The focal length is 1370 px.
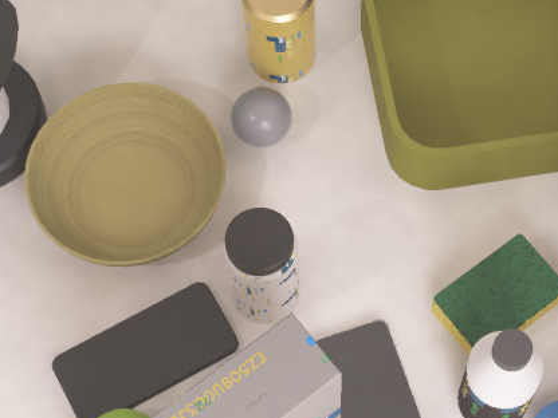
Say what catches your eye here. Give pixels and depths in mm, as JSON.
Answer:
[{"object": "phone", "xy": [145, 354], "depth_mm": 1199}, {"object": "bowl", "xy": [125, 174], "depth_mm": 1271}, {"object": "bin", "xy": [502, 55], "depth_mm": 1307}]

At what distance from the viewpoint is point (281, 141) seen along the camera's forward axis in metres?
1.283

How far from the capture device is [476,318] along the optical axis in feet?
3.841

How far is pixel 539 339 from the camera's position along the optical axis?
3.932 ft

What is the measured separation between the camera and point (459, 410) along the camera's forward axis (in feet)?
3.820

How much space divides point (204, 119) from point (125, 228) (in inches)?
4.79

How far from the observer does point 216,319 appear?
3.965ft

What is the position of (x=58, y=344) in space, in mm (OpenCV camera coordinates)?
(-192, 118, 1214)

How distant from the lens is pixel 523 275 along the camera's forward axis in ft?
3.885

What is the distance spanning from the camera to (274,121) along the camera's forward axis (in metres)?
1.236

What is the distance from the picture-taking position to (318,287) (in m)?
1.225

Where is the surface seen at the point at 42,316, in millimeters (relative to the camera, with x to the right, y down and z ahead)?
(-208, 95, 1224)
